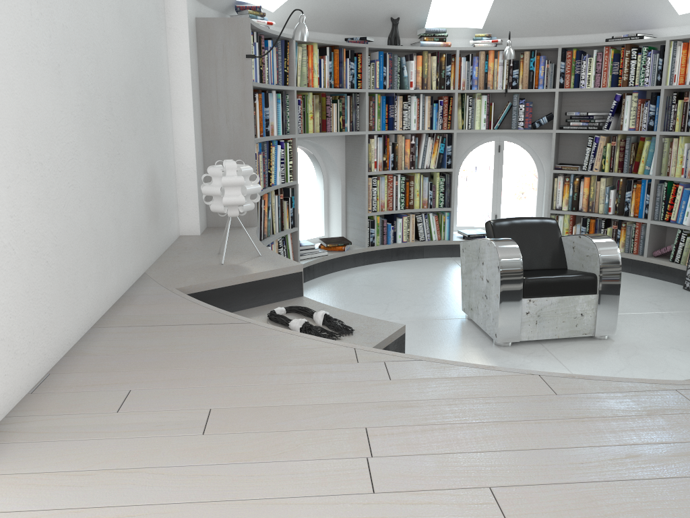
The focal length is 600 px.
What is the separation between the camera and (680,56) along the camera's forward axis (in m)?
4.92

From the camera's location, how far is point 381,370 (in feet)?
5.96

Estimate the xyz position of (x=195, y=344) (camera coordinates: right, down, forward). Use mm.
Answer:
(-506, 352, 2023)

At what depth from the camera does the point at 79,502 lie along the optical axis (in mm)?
1208

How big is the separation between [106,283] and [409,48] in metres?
4.06

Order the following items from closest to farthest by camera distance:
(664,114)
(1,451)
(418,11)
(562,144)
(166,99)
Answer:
(1,451) → (166,99) → (664,114) → (418,11) → (562,144)

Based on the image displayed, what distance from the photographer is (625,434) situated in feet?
4.77

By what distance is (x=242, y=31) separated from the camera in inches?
151

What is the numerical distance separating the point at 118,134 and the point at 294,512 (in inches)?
75.7

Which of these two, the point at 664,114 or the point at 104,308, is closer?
the point at 104,308

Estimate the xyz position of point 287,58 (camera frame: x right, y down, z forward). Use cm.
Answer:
(-46, -145, 473)

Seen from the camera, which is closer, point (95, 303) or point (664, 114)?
point (95, 303)

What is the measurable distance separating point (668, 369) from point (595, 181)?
2559 mm

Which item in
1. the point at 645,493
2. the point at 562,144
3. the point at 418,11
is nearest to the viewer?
the point at 645,493

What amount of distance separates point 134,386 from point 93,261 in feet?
2.33

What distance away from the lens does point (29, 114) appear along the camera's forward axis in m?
1.73

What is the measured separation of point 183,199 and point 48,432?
7.99ft

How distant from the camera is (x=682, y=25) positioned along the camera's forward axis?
203 inches

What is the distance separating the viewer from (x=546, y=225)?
4260 millimetres

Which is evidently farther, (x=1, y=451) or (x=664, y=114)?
(x=664, y=114)

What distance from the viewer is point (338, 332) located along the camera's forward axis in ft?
8.52

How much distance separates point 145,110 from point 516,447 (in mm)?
2441

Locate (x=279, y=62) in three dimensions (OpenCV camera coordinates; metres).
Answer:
(-0.51, -1.39, 4.65)
